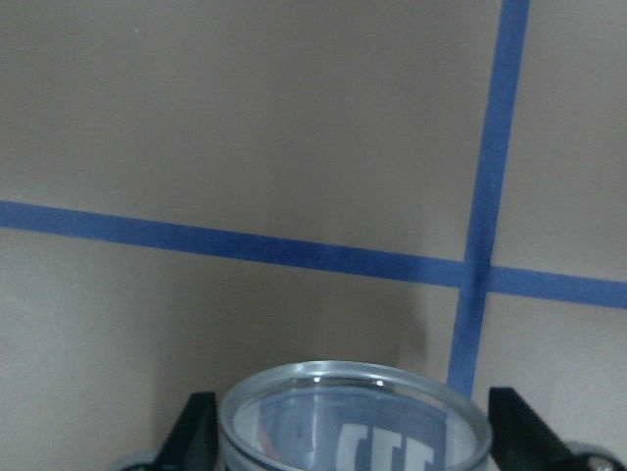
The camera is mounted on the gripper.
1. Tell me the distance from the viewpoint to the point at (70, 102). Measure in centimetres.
I'd say 16.7 centimetres.
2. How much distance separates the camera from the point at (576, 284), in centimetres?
Estimated at 16.8 centimetres.
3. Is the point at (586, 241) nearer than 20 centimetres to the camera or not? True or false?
True
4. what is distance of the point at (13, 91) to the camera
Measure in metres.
0.167 metres, roughly.
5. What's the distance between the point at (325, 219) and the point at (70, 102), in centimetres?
10.4 centimetres
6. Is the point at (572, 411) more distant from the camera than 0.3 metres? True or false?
False
